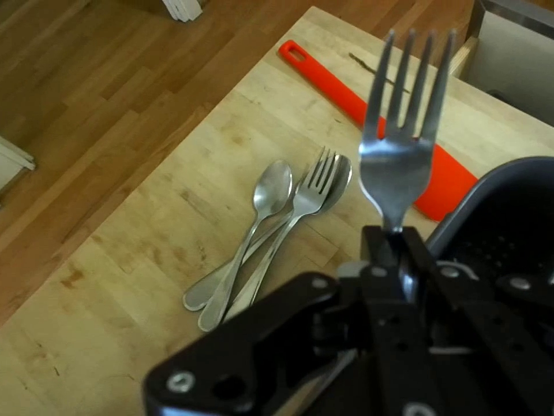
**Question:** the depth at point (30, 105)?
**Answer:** The camera is 182.9 cm from point (30, 105).

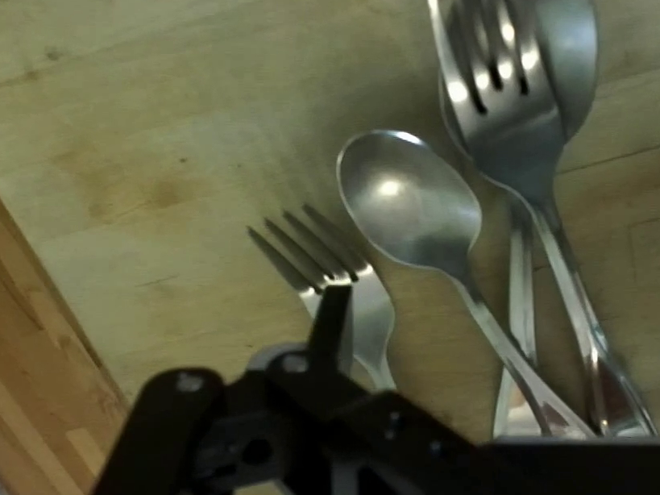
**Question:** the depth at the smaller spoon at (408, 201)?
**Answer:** The camera is 16.7 cm from the smaller spoon at (408, 201).

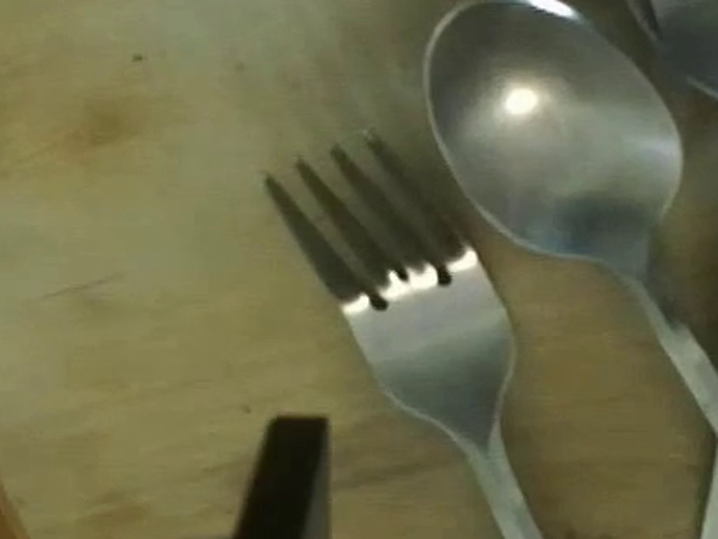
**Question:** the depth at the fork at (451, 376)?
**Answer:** The camera is 22.9 cm from the fork at (451, 376).

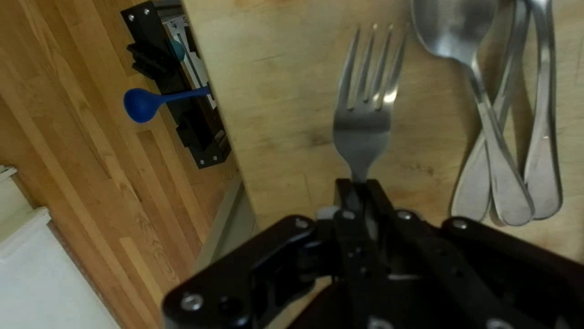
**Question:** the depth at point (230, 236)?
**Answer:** The camera is 89.5 cm from point (230, 236).

